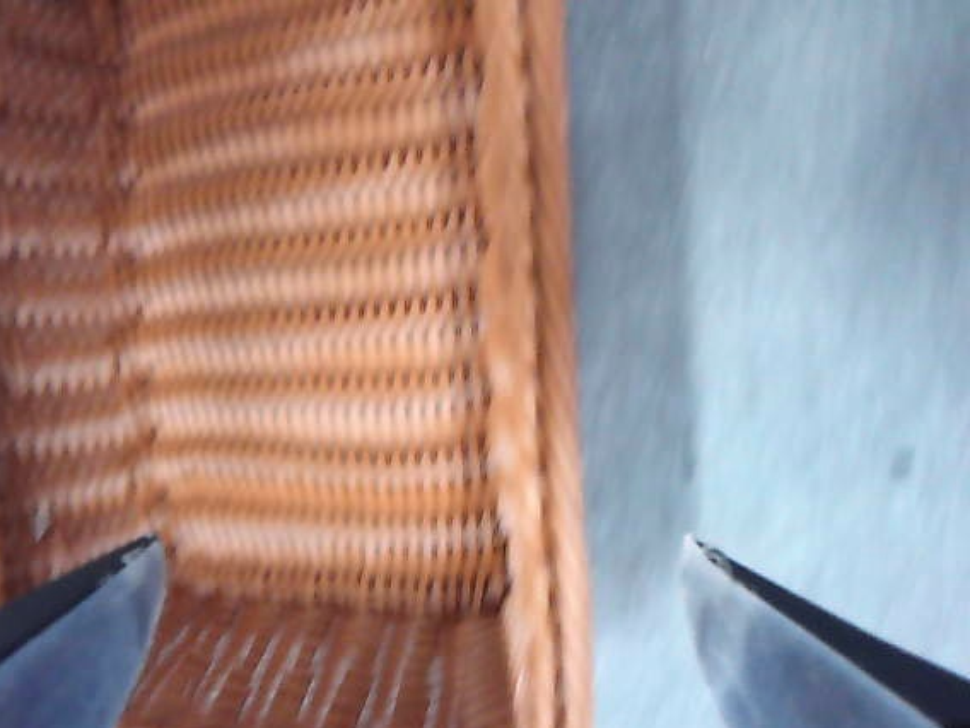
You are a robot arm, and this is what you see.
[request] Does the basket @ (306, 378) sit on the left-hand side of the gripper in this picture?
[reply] Yes
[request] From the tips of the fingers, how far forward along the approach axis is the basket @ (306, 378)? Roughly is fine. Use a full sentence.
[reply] In the pointing direction, the distance still to close between the jaws and the basket @ (306, 378) is 14 cm.
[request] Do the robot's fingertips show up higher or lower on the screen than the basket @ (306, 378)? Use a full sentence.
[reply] The robot's fingertips are lower in the image.
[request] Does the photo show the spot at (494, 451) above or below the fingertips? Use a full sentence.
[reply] In the photo, the spot at (494, 451) is above the fingertips.
